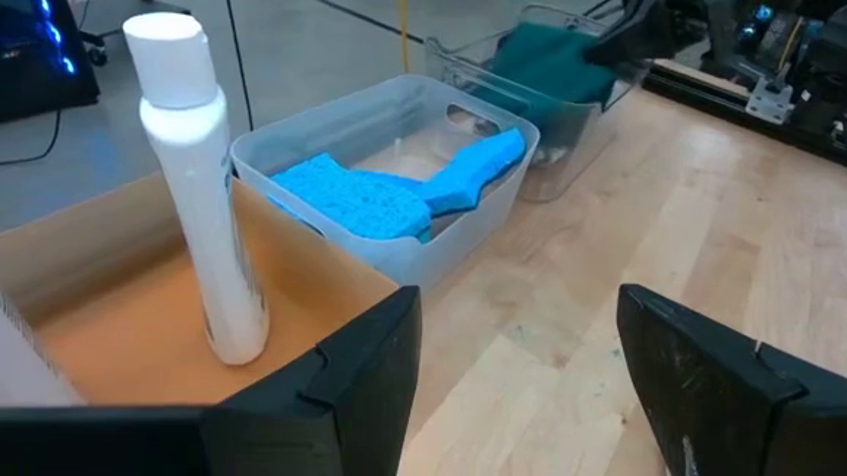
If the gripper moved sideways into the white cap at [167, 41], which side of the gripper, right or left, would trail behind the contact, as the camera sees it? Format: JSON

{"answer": "right"}

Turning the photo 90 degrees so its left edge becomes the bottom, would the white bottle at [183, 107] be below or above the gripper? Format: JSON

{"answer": "below"}

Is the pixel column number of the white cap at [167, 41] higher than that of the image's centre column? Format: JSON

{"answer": "no"}

